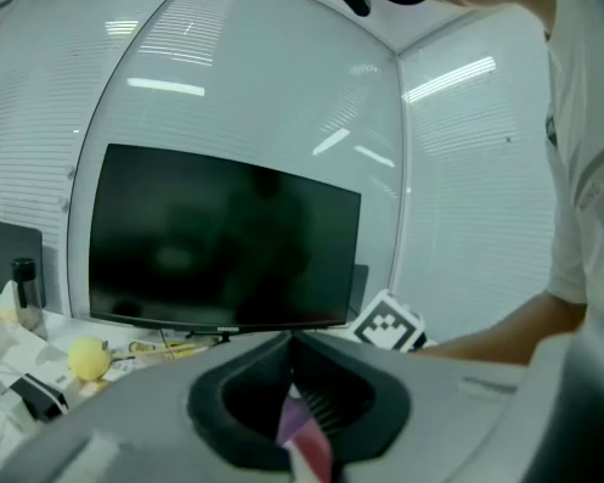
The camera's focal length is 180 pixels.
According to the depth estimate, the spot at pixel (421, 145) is 79.5 cm from the camera.
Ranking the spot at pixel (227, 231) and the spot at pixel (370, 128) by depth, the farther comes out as the spot at pixel (370, 128).
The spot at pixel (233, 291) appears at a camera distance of 35.6 cm.
